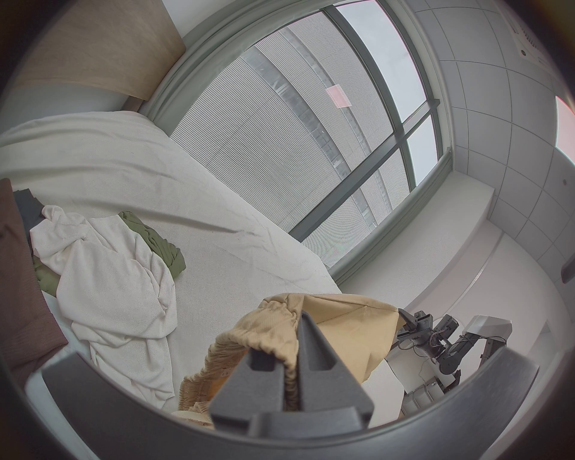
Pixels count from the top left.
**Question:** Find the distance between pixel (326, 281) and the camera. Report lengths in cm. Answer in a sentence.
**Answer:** Along the camera's viewing axis, pixel (326, 281) is 118 cm out.

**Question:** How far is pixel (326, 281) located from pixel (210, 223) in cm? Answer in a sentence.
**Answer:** Between pixel (326, 281) and pixel (210, 223), the distance is 99 cm.

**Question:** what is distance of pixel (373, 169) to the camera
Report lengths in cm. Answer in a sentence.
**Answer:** In camera coordinates, pixel (373, 169) has a depth of 133 cm.

